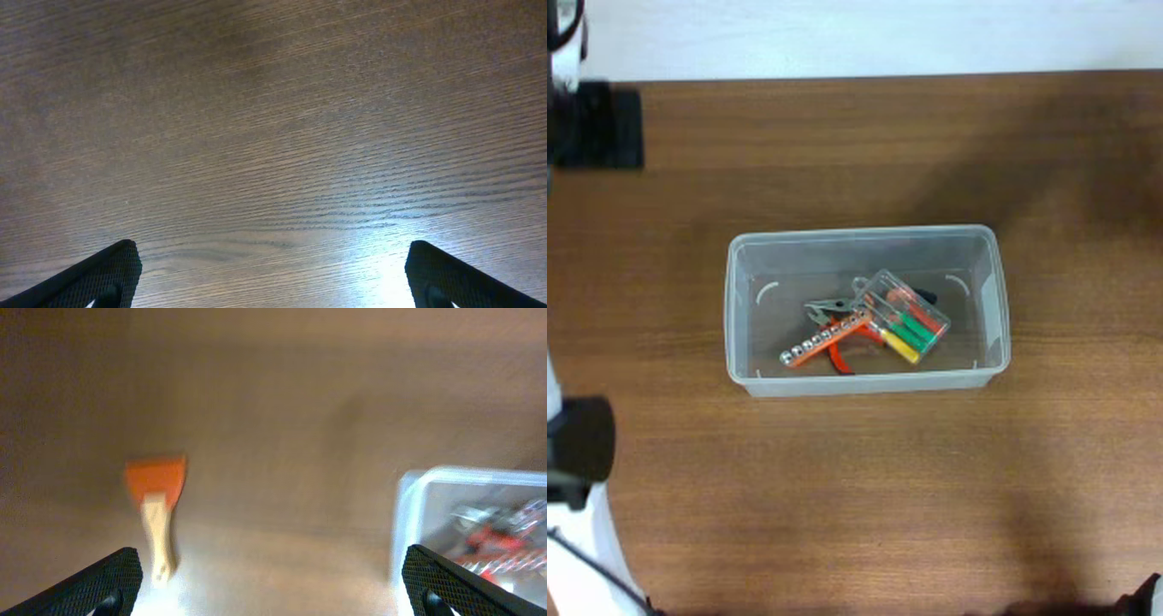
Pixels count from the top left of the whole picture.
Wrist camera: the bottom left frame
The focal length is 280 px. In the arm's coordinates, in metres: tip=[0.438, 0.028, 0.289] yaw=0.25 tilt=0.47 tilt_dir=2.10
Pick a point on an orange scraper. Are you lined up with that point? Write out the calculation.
Orange scraper: pixel (157, 501)
Where the gripper would land: (302, 485)
Gap right in the image ≈ -0.220 m
Gap up in the image ≈ -0.028 m
Image right, in the arm's axes = (cos(yaw), sin(yaw)) = (cos(0.25), sin(0.25)) = (0.969, 0.247)
Image up, in the arm's axes = (-sin(yaw), cos(yaw)) = (-0.247, 0.969)
Move = gap right * image right + gap up * image up = -0.220 * (0.969, 0.247) + (-0.028) * (-0.247, 0.969) = (-0.206, -0.081) m
New position = tip + move = (0.438, 0.028) + (-0.206, -0.081) = (0.232, -0.053) m
Length of the move = sqrt((-0.206)^2 + (-0.081)^2) = 0.221 m
Lined up (within 0.02 m)? 0.221 >= 0.02, so no
